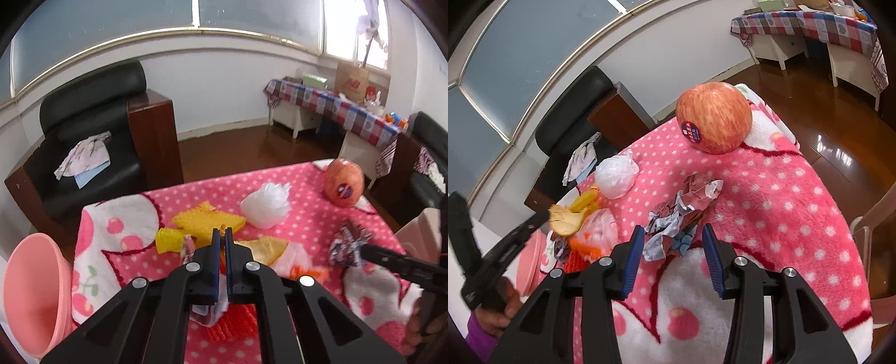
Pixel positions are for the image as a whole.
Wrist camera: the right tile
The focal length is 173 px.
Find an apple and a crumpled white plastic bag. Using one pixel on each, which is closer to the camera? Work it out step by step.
Apple: pixel (714, 118), depth: about 14.6 cm
Crumpled white plastic bag: pixel (615, 176), depth: about 21.8 cm
Compare the depths: 14.6 < 21.8
Closer to the camera: apple
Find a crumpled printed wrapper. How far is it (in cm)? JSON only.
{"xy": [683, 207], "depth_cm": 12.9}
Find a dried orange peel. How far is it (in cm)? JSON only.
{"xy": [564, 220], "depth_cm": 19.7}
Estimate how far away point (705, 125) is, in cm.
15.3
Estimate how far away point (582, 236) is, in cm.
17.9
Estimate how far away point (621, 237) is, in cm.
20.3
